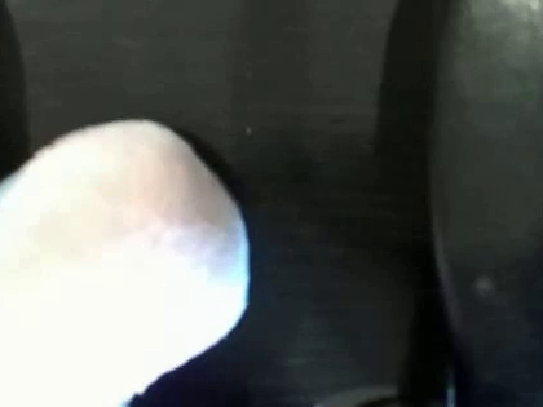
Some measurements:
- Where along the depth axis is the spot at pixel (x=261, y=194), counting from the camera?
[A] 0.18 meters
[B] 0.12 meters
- A
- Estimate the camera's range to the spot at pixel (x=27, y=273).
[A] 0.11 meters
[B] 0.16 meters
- B
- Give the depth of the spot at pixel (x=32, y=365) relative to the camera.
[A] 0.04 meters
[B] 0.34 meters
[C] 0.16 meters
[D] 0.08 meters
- C
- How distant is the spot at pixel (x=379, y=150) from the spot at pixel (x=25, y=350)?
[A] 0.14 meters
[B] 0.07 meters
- B
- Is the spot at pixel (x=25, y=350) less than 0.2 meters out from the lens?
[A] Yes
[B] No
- A
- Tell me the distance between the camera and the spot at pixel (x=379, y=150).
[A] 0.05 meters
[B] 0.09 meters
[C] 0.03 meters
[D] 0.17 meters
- D
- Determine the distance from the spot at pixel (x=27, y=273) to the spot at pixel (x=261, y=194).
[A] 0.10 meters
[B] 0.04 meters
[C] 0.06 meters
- B
